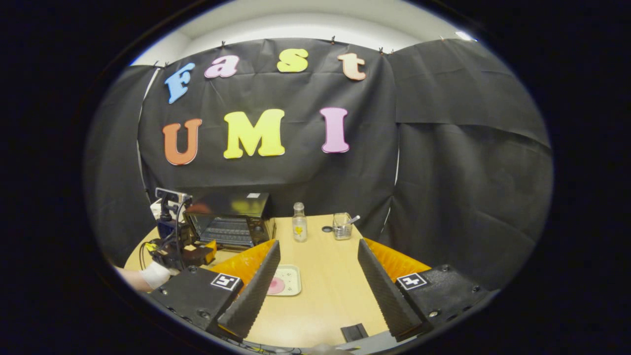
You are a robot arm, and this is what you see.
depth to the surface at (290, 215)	91.9 centimeters.
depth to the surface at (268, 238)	52.1 centimeters.
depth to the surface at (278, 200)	88.9 centimeters.
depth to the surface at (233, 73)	66.7 centimeters.
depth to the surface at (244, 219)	48.3 centimeters.
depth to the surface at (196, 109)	63.7 centimeters.
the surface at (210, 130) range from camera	71.8 centimeters.
